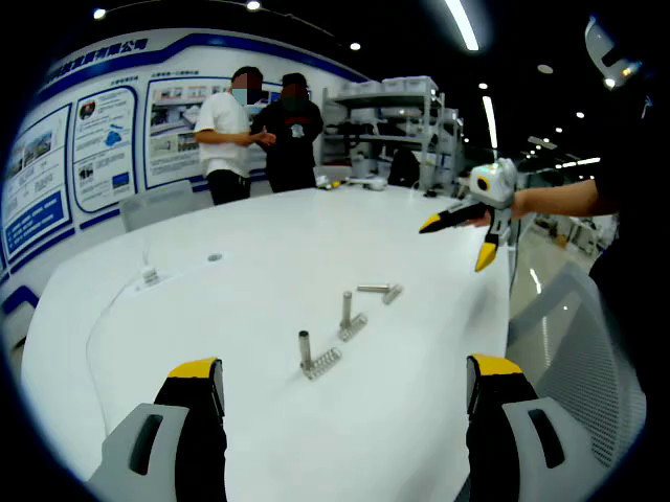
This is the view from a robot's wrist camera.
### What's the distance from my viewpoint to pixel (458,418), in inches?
6.7 in.

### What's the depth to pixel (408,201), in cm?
119.2 cm.

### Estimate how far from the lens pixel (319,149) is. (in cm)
283.0 cm.

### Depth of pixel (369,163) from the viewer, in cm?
250.1 cm.

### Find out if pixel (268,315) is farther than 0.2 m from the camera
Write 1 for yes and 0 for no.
1

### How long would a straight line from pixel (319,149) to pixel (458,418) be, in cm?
317.2 cm.

